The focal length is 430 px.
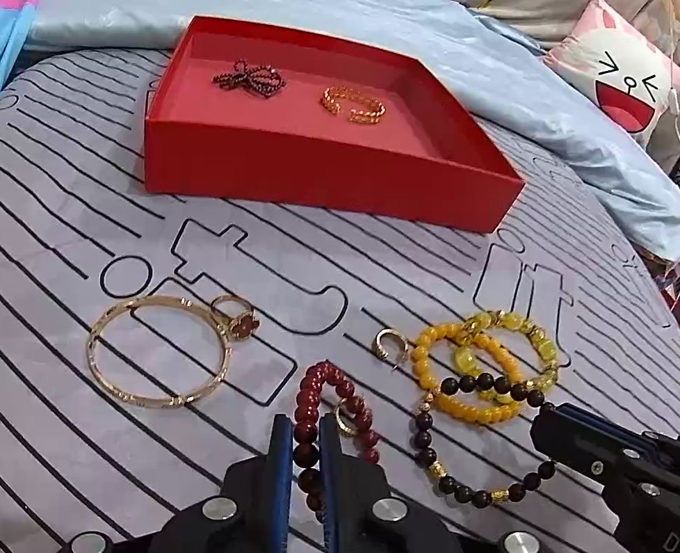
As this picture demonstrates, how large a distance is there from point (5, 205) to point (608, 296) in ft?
1.428

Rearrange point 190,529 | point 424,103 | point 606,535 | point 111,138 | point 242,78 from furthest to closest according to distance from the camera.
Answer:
point 424,103 → point 242,78 → point 111,138 → point 606,535 → point 190,529

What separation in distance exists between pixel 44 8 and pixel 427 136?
444mm

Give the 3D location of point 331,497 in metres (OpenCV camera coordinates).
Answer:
(-0.001, 0.045, 0.079)

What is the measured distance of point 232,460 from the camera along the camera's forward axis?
0.476 ft

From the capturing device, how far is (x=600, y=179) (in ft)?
1.817

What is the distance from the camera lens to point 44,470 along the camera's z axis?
11.5 cm

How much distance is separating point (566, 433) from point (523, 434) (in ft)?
0.193

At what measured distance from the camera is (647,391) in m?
0.250

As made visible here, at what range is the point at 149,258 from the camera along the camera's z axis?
7.66 inches

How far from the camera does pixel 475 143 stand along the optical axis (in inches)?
12.63

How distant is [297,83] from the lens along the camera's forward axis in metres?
0.387

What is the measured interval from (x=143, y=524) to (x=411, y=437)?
0.380 feet

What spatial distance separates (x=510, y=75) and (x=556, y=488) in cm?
67.5

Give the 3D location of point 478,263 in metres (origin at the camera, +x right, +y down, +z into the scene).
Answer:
(0.092, -0.010, 0.272)

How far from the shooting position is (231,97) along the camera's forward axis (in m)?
0.331

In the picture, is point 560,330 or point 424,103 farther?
point 424,103

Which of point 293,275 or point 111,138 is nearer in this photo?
point 293,275

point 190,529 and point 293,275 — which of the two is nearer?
point 190,529

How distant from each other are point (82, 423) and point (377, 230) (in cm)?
19.3

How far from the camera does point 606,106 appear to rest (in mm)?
925

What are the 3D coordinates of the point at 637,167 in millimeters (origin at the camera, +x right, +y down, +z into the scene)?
(537, -207, 618)

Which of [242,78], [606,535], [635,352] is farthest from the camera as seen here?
[242,78]
